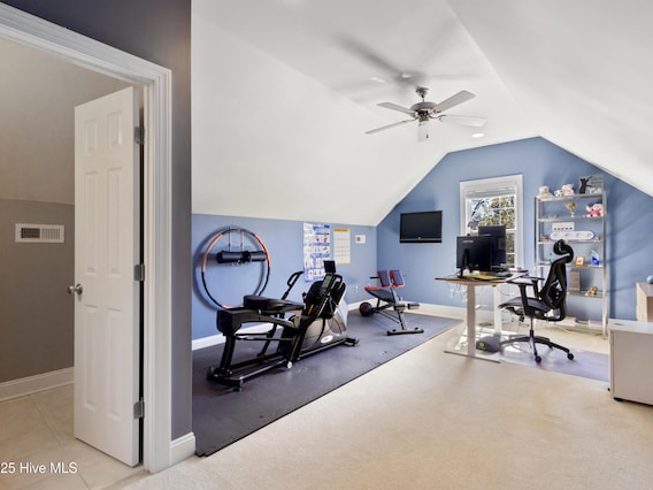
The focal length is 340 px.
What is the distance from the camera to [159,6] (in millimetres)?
1946

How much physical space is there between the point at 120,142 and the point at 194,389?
212 centimetres

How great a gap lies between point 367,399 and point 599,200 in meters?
4.57

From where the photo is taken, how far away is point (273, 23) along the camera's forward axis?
8.31ft

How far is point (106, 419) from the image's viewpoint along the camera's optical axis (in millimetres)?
2127

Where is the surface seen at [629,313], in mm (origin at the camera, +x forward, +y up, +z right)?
(4575, -963, 4272)

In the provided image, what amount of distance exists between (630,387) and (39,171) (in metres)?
5.15

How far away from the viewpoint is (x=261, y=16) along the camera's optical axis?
8.06 ft

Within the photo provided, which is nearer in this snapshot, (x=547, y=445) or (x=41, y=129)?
(x=547, y=445)

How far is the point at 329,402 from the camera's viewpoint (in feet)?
9.03

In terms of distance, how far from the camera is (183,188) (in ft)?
6.77

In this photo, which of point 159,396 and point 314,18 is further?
point 314,18

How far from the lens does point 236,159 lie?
385 centimetres

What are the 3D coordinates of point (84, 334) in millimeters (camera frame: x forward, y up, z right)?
(2283, -581, -1569)

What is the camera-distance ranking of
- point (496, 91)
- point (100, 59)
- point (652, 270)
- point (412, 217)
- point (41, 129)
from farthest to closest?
point (412, 217)
point (652, 270)
point (496, 91)
point (41, 129)
point (100, 59)

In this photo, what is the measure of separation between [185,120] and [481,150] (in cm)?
526

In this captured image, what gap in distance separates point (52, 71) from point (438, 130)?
445cm

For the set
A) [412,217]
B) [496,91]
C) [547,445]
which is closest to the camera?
[547,445]

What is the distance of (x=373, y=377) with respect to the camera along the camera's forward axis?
324 cm

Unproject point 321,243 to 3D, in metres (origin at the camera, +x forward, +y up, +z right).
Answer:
(6.01, 0.03, -0.08)

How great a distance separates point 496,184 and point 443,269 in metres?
1.76

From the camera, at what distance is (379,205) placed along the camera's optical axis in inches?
259

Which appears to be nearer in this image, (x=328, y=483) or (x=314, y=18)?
(x=328, y=483)
